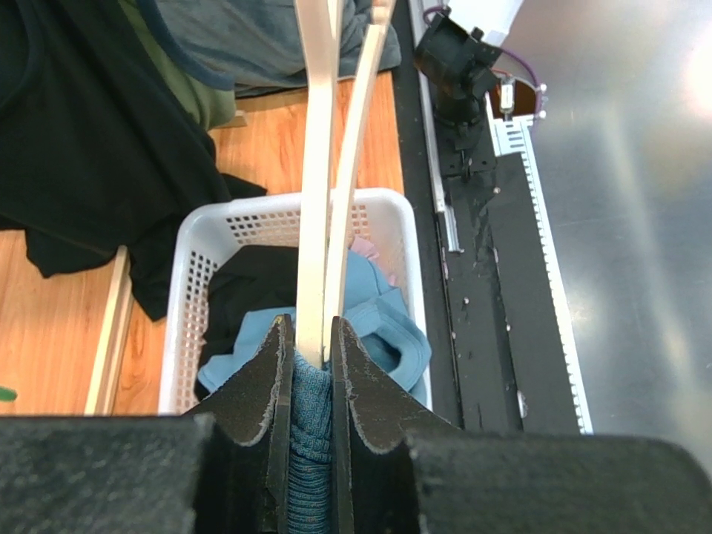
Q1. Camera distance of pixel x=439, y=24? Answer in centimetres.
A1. The estimated depth of pixel x=439, y=24 from the camera is 53.9 cm.

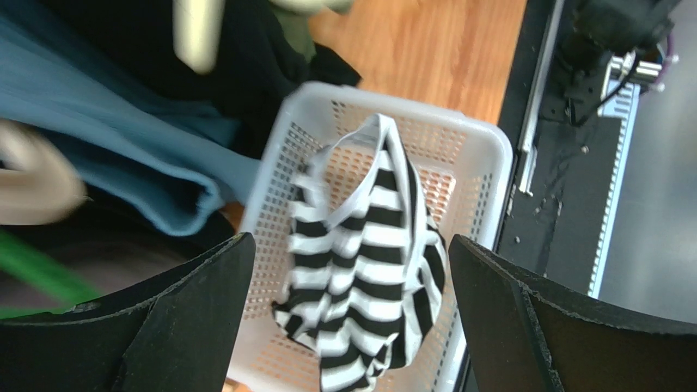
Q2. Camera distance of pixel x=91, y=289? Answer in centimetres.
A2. The estimated depth of pixel x=91, y=289 from the camera is 12.4 cm.

